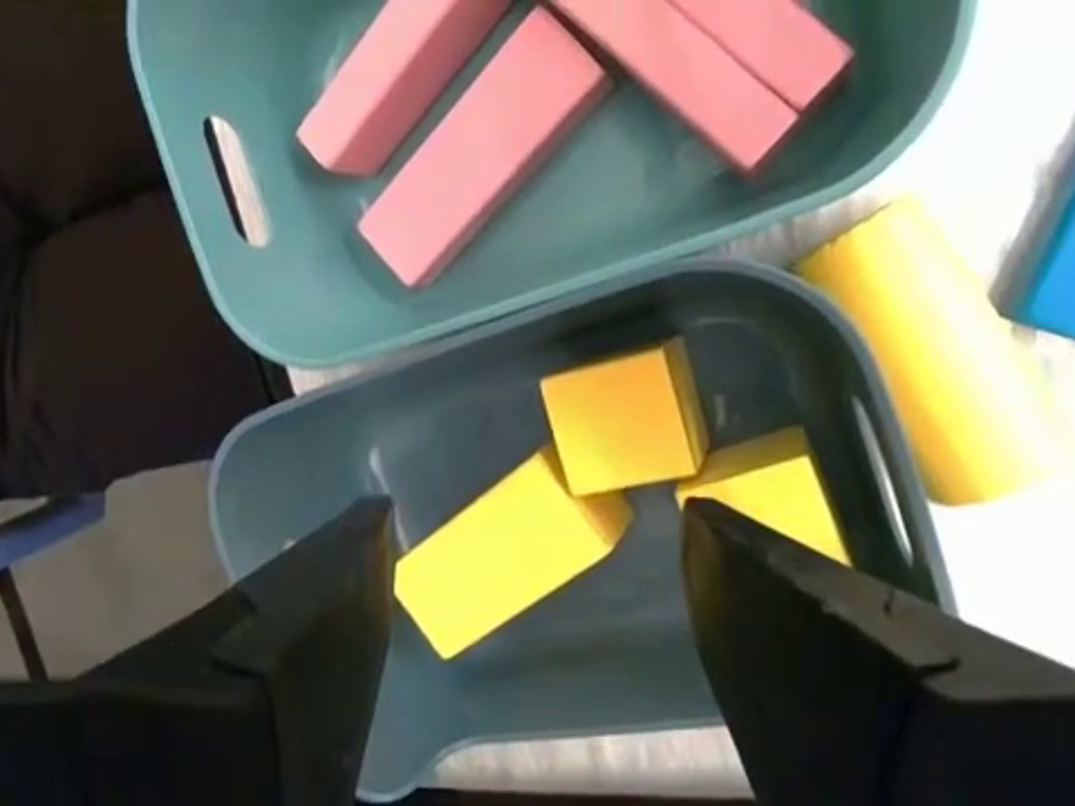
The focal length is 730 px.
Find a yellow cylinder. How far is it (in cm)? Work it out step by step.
Location: (970, 395)
Edges: (861, 225), (1017, 487)
Size in the image = sqrt((1017 - 861)**2 + (487 - 225)**2) = 305 px
True size ~ 6.0 cm
Depth = focal length * true size / size in the image = 730 * 6.0 / 305 = 14.4 cm
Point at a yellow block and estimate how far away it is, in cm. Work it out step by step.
Location: (529, 536)
Edges: (475, 502), (545, 595)
Size in the image = sqrt((545 - 475)**2 + (595 - 502)**2) = 116 px
True size ~ 2.9 cm
Depth = focal length * true size / size in the image = 730 * 2.9 / 116 = 18.2 cm
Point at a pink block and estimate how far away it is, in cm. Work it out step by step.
Location: (419, 43)
Edges: (361, 40), (435, 99)
Size in the image = sqrt((435 - 361)**2 + (99 - 40)**2) = 95 px
True size ~ 2.3 cm
Depth = focal length * true size / size in the image = 730 * 2.3 / 95 = 17.7 cm
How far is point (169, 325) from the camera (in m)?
0.417
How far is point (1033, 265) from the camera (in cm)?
15.1
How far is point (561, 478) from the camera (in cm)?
17.5
